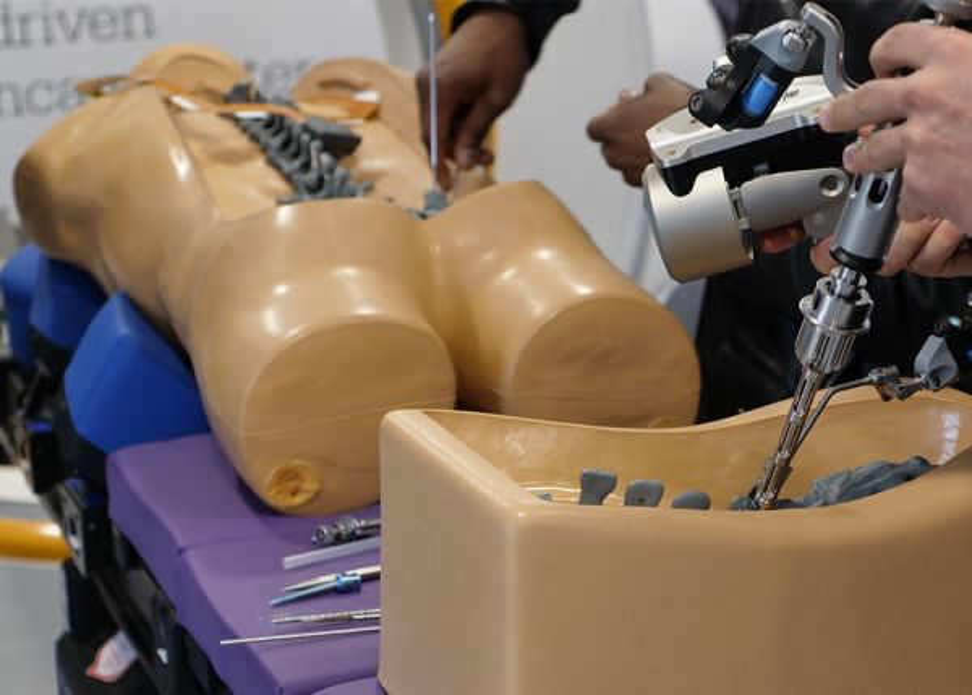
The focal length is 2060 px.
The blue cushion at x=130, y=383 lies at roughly 1.98 meters from the camera.
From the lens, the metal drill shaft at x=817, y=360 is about 1.38 meters away.
